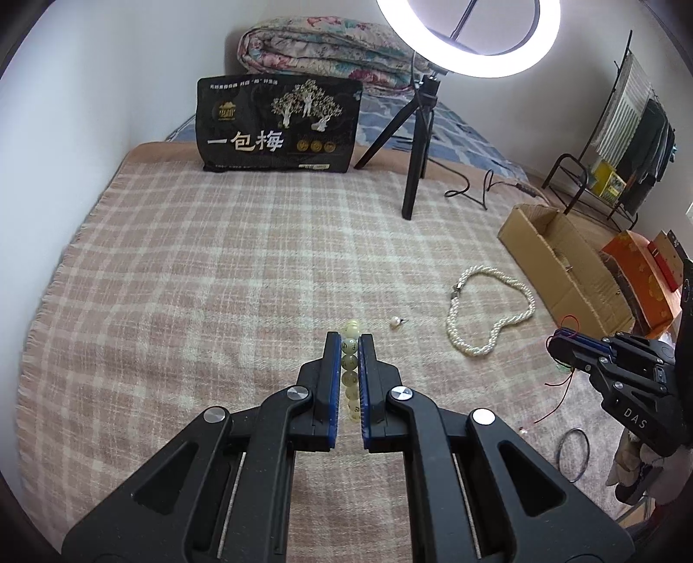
Prompt: what is distance between the spot at pixel <263, 195> and the spot at pixel <314, 202>
In centimetres, please.
Response: 6.8 cm or so.

Prompt: Would the spot at pixel <314, 202> be farther from the viewpoint than the spot at pixel <517, 140>?
Response: no

Prompt: Guess how far the spot at pixel <234, 84> is from the lens. In centimetres, please.
Response: About 26.9 cm.

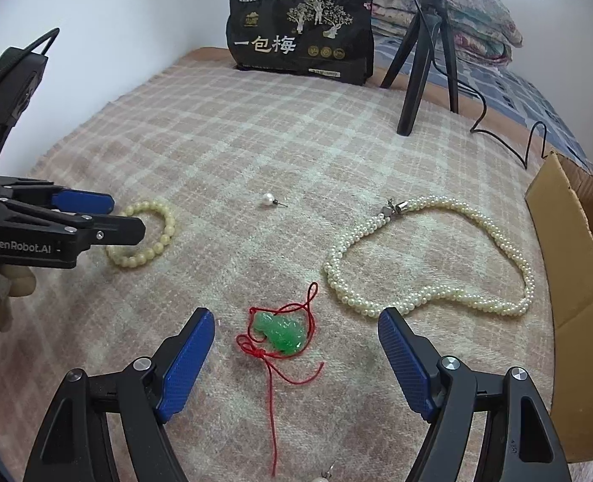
Prompt: what is distance between the spot at pixel <361, 310> and the spot at pixel <119, 137>
In centimetres, please.
Response: 32.6 cm or so.

Prompt: Would the spot at pixel <408, 371> be farther from the viewpoint than the spot at pixel <125, 174>?
Response: no

Prompt: Guess how far the spot at pixel <256, 409> is from the lens. In centimetres, please.
Response: About 10.5 cm.

